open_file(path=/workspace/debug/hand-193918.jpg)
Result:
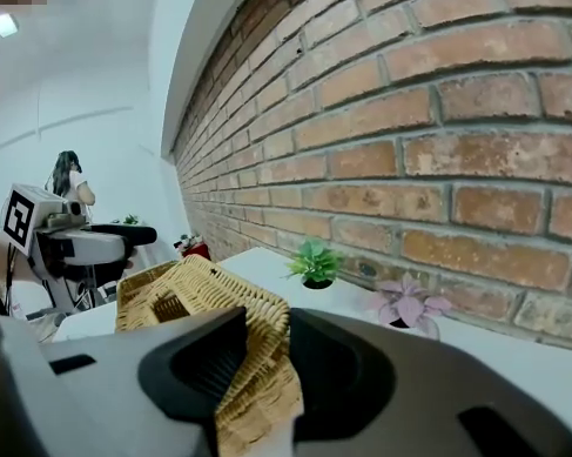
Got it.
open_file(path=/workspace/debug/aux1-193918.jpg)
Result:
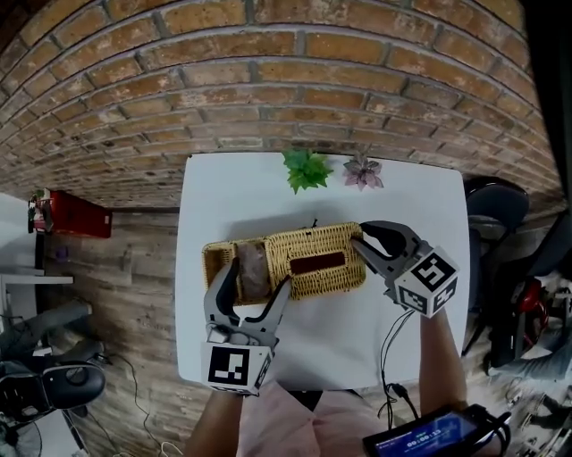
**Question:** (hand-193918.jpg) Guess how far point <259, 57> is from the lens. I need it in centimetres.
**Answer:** 31.1 cm

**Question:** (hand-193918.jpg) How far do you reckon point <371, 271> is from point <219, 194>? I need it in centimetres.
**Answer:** 68.8 cm

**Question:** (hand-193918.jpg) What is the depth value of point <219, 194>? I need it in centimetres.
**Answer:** 75.6 cm

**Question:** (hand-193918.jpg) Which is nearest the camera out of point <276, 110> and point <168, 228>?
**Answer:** point <276, 110>

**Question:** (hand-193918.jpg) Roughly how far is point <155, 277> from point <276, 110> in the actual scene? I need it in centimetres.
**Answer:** 41.6 cm

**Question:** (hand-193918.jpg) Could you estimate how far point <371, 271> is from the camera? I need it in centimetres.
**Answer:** 28.4 cm

